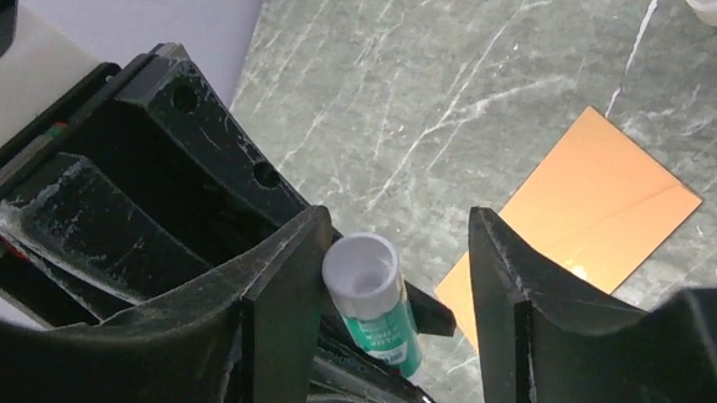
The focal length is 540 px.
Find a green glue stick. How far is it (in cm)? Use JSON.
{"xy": [362, 263], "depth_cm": 14.1}
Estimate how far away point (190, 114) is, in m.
0.150
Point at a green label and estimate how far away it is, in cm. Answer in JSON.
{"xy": [383, 336], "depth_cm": 14.8}
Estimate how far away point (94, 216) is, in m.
0.128
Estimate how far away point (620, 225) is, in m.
0.400
